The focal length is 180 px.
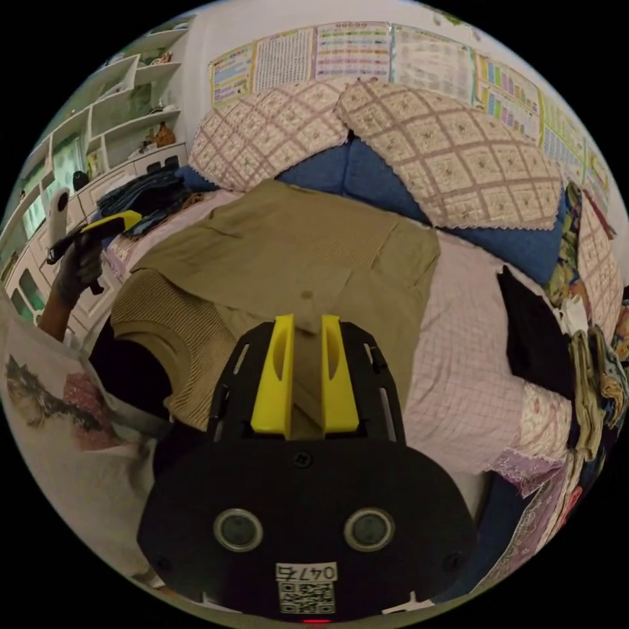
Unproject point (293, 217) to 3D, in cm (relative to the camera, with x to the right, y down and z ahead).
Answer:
(-7.8, -33.4, 54.6)

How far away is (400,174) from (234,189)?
2.671 feet

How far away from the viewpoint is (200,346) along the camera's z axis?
11.11 inches

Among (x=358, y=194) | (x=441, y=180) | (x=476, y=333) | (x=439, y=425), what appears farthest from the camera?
(x=358, y=194)

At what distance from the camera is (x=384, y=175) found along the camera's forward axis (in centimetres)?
54.5

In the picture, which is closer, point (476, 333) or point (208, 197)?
point (476, 333)

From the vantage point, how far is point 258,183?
28.30 inches

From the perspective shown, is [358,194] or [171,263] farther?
[358,194]

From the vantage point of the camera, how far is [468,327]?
317mm

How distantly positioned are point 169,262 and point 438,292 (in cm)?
67.0

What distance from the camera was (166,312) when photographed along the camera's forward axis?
0.292m

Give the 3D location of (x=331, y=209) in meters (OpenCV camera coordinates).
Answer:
(0.052, -0.389, 0.588)

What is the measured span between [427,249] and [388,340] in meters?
0.355

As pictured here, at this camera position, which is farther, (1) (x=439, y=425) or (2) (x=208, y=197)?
(2) (x=208, y=197)

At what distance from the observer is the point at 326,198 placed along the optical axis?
0.659 metres

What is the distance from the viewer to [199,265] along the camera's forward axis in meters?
0.389

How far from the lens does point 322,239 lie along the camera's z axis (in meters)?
0.462

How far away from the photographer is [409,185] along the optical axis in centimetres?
51.6

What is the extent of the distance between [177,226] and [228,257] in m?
0.445

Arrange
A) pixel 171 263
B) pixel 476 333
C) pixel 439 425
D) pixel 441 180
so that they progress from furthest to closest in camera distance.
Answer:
1. pixel 441 180
2. pixel 171 263
3. pixel 476 333
4. pixel 439 425

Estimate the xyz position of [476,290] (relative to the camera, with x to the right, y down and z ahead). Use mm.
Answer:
(440, -80, 390)

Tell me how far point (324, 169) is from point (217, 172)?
61.8 centimetres

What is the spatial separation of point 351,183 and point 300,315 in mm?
682
